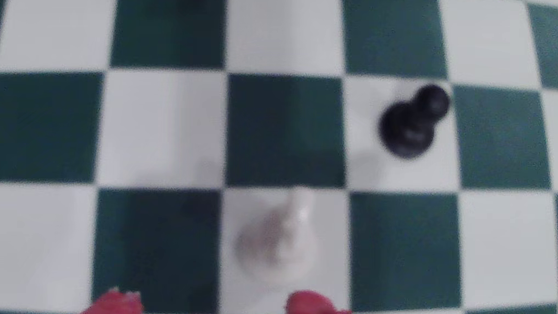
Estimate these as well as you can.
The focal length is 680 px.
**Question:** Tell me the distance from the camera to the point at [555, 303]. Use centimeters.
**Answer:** 20.1 cm

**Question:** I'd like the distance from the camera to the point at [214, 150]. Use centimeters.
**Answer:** 20.0 cm

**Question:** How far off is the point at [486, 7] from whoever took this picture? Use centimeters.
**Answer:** 23.1 cm

